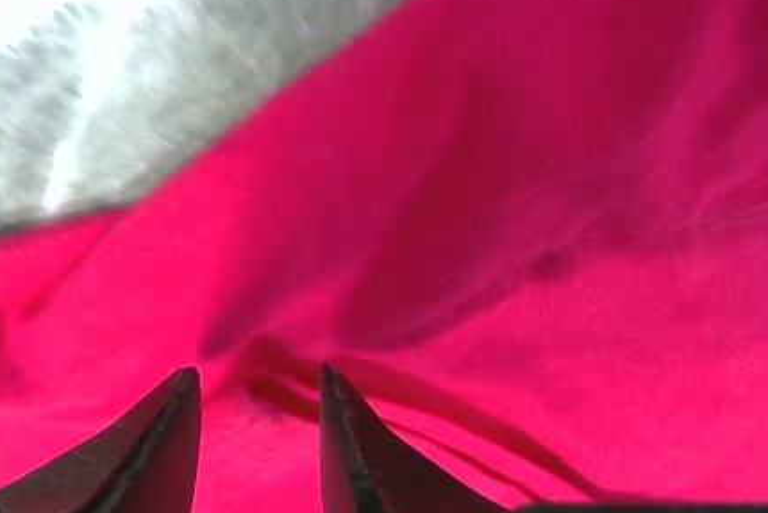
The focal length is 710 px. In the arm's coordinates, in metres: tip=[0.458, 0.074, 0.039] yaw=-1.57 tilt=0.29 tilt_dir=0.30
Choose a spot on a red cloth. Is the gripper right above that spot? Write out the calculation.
Red cloth: at (543, 211)
Spot straight below the gripper: (266, 337)
Gap right in the picture ≈ 0.056 m
Gap up in the picture ≈ 0.034 m
Picture right, in the arm's axes = (cos(yaw), sin(yaw)) = (cos(-1.57), sin(-1.57)) = (0.001, -1.000)
Picture up, in the arm's axes = (-sin(yaw), cos(yaw)) = (1.000, 0.001)
Move = gap right · picture right + gap up · picture up = 0.056 · (0.001, -1.000) + 0.034 · (1.000, 0.001) = (0.034, -0.056) m
New position = tip + move = (0.458, 0.074) + (0.034, -0.056) = (0.492, 0.018) m
Distance to move = √(0.034² + (-0.056)²) = 0.066 m
Lined up (within 0.02 m)? 0.066 ≥ 0.02, so no
